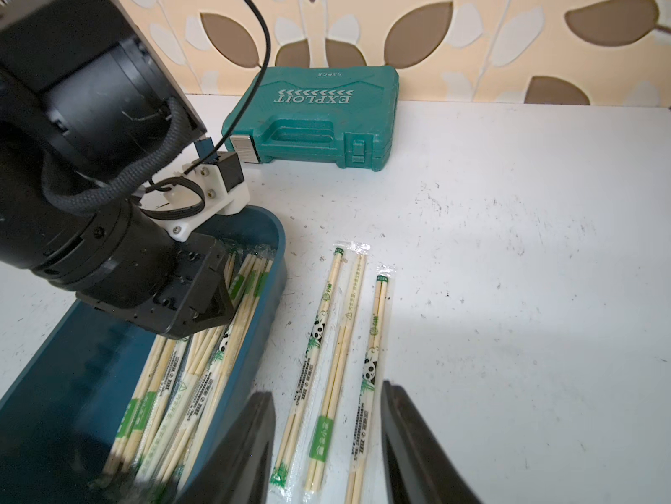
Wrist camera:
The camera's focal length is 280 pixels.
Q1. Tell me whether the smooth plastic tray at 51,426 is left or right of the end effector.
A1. left

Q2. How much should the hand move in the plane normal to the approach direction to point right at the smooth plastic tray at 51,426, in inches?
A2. left 8.7; down 5.4

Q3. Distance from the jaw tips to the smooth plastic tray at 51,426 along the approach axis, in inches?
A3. 3.2

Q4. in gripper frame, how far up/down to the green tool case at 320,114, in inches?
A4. up 2.6

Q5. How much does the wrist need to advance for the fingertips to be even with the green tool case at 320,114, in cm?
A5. 37.9

